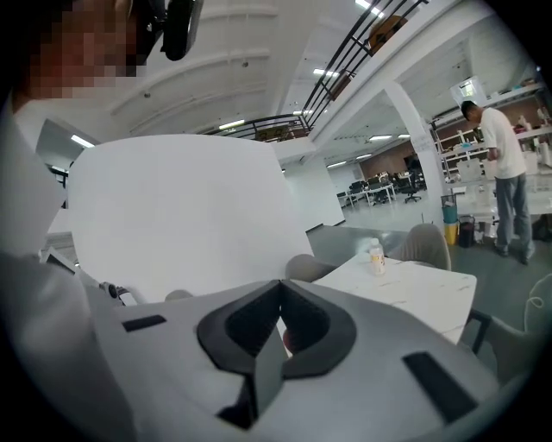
(1) How distant is the spot at <348, 181> from the small bottle seen at <376, 257>, in m? Round it.
Solution: About 6.0 m.
(2) Quick one: the spot at <282, 143> or the small bottle seen at <376, 257>, which is farther out from the camera?
Solution: That would be the spot at <282, 143>.
(3) If you measured from the camera, would the spot at <216, 195> or the spot at <348, 181> be closer?
Solution: The spot at <216, 195>, I think.
(4) which is deeper the spot at <265, 243> or the spot at <272, 109>
Solution: That's the spot at <272, 109>.
(5) How far from the camera would you say the spot at <320, 107> is, in m? Round it.
Solution: Roughly 3.0 m from the viewpoint.
(6) Is the spot at <257, 192> less than 2.9 m from the camera? Return a boolean.
Solution: true
